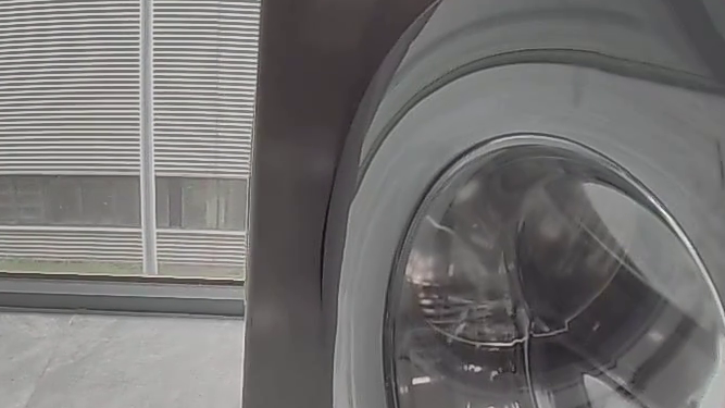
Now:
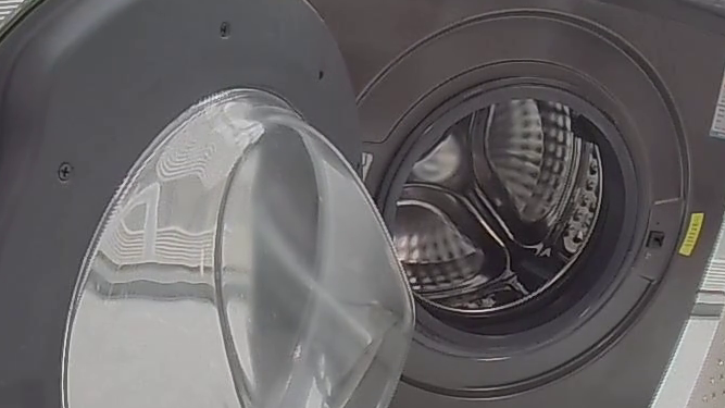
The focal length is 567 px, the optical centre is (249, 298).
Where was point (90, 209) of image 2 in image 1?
moved
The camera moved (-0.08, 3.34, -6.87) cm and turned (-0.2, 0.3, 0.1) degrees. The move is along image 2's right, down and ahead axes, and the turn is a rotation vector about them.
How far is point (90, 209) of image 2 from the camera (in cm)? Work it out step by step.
Same point in image 1: it moved, so can't triangulate
Depth by eye ~ 24.9 cm
